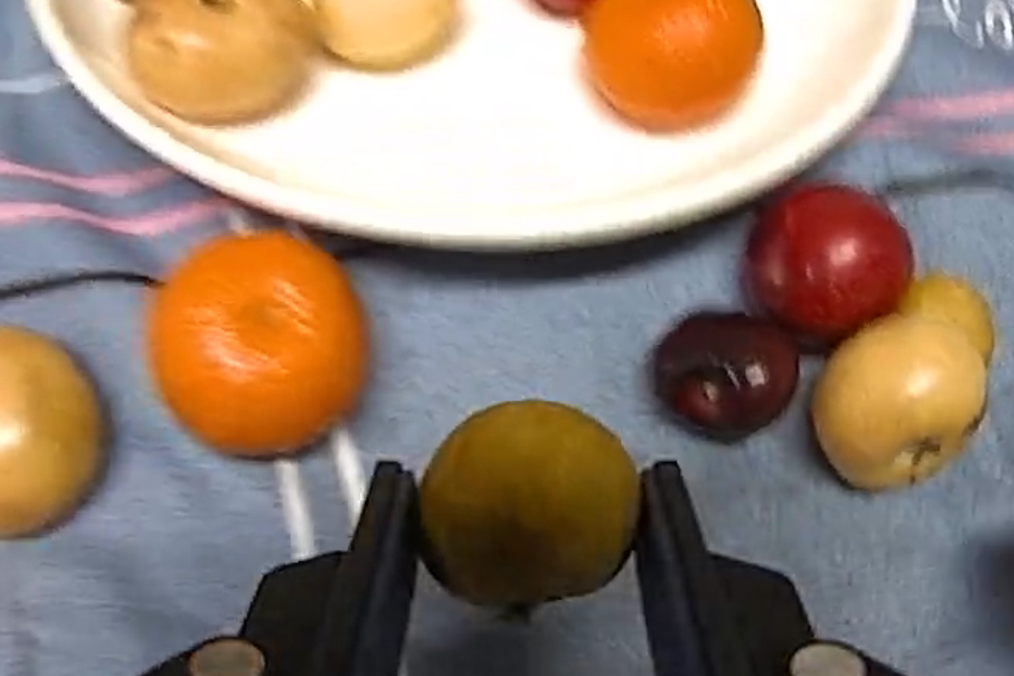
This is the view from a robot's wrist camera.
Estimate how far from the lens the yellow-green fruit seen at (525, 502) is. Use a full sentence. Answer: The yellow-green fruit seen at (525, 502) lies at roughly 4.3 inches from the camera.
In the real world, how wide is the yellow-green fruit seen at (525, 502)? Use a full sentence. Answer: The yellow-green fruit seen at (525, 502) is approximately 1.1 inches in width.
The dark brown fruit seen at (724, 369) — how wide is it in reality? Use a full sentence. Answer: The dark brown fruit seen at (724, 369) has a width of 1.3 inches.
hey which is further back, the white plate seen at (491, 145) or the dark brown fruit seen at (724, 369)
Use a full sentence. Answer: Depth comparison of the white plate seen at (491, 145) and the dark brown fruit seen at (724, 369): the farther is the white plate.
